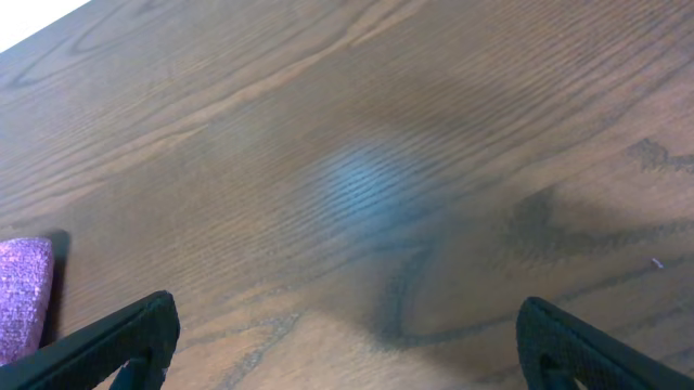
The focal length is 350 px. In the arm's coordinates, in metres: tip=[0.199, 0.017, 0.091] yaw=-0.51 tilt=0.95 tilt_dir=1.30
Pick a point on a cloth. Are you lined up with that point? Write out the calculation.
Cloth: pixel (25, 252)
Spot straight below the gripper: (405, 348)
Gap right in the picture ≈ -0.276 m
Gap up in the picture ≈ 0.068 m
Picture right, in the arm's axes = (cos(yaw), sin(yaw)) = (cos(-0.51), sin(-0.51)) = (0.873, -0.488)
Picture up, in the arm's axes = (-sin(yaw), cos(yaw)) = (0.488, 0.873)
Move = gap right * picture right + gap up * picture up = -0.276 * (0.873, -0.488) + 0.068 * (0.488, 0.873) = (-0.208, 0.194) m
Goal = tip + move = (0.199, 0.017) + (-0.208, 0.194) = (-0.009, 0.211) m
Length of the move = sqrt((-0.208)^2 + 0.194^2) = 0.284 m
Lined up (within 0.02 m)? 0.284 >= 0.02, so no
